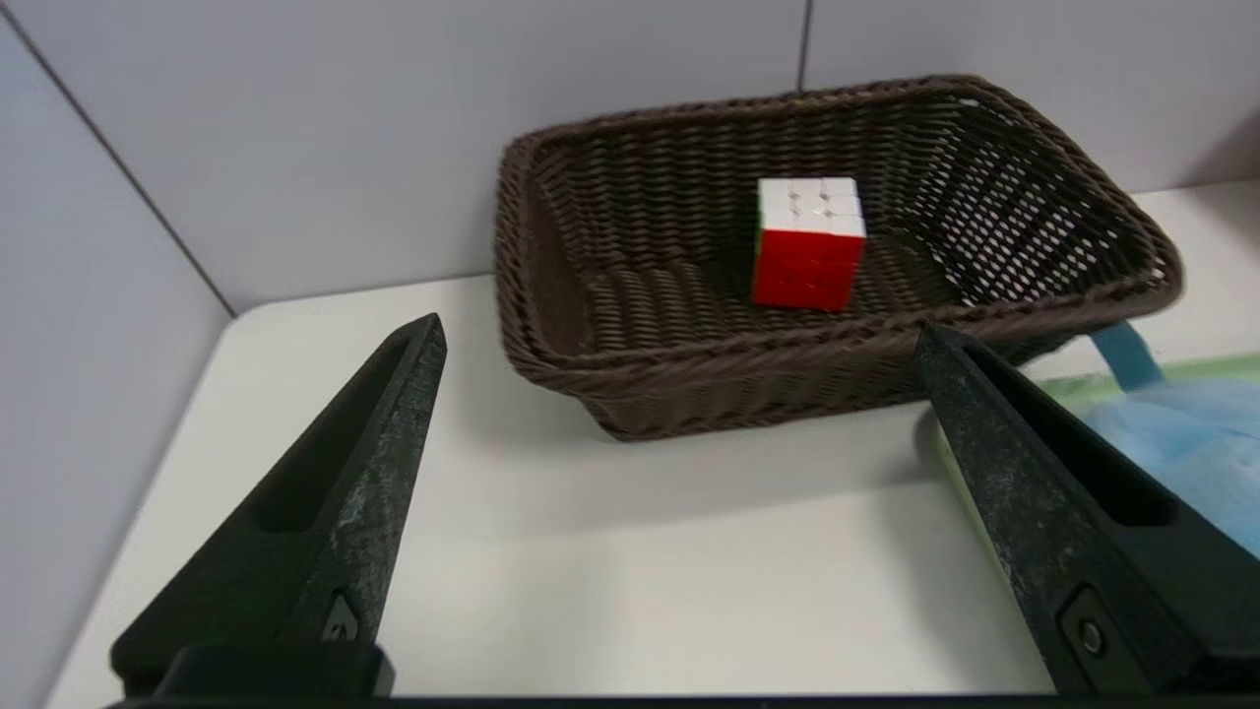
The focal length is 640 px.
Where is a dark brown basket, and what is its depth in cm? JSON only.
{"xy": [1017, 252], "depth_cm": 35.0}
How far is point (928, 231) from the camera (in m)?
0.419
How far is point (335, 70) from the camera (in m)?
0.349
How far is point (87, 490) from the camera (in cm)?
32.3
